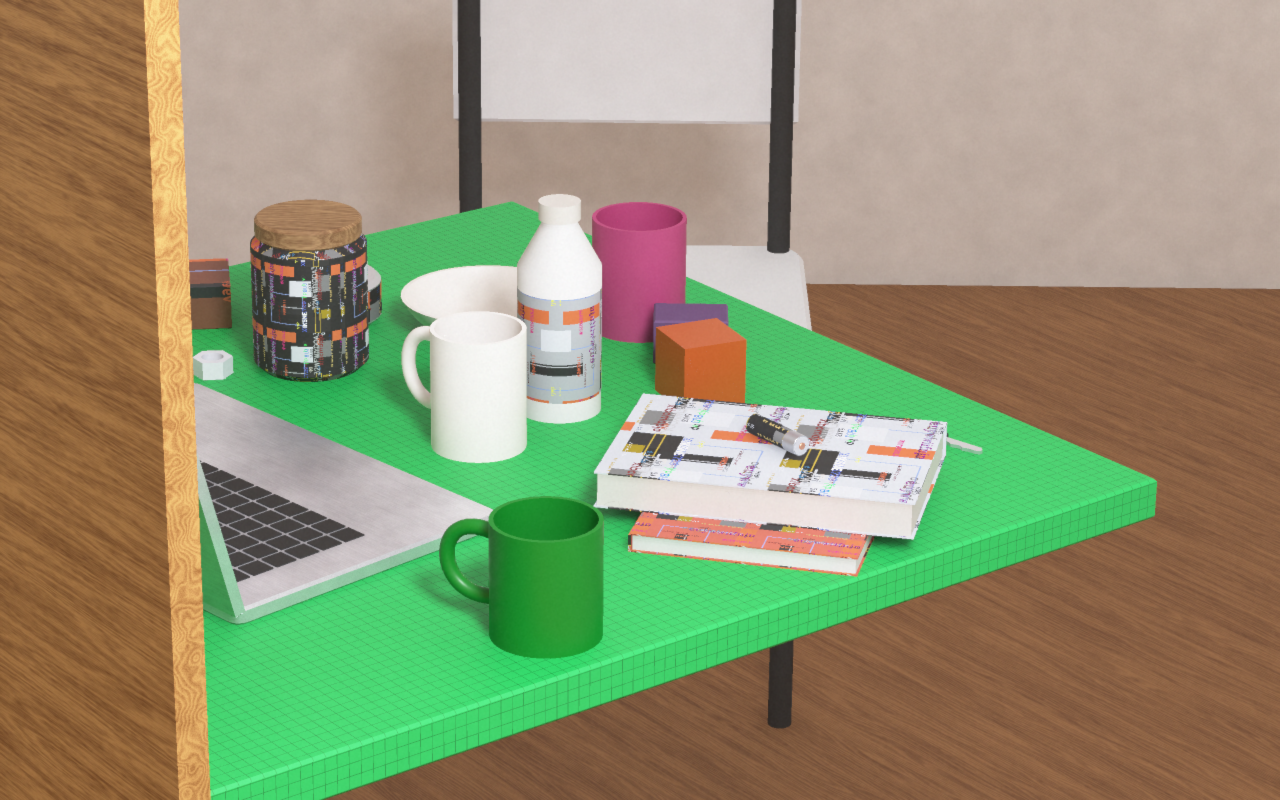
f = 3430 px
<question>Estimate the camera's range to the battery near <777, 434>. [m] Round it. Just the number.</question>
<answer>2.3</answer>
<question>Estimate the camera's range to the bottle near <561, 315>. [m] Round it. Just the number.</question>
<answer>2.4</answer>
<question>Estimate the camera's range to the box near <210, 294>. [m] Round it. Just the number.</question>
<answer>2.6</answer>
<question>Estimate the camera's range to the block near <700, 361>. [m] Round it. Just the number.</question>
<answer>2.5</answer>
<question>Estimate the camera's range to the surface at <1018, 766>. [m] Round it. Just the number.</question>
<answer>4.0</answer>
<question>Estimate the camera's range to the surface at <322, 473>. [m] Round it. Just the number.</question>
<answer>2.3</answer>
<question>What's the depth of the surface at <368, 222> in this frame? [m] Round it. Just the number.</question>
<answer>5.5</answer>
